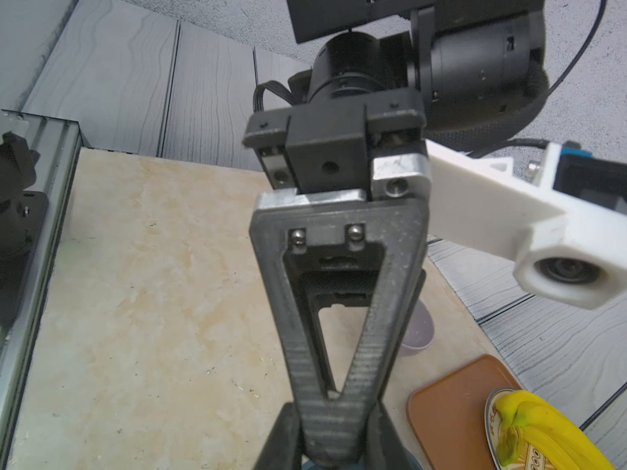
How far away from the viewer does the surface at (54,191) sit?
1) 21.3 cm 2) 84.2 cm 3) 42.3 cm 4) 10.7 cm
3) 42.3 cm
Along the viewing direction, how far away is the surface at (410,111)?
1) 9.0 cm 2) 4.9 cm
1) 9.0 cm
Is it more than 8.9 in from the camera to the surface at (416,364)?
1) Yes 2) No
1) Yes
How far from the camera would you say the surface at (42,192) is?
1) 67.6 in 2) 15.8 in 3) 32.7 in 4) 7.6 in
2) 15.8 in
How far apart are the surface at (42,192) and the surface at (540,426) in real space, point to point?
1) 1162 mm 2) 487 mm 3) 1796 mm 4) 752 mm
4) 752 mm
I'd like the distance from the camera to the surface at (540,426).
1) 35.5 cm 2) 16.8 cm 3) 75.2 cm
1) 35.5 cm
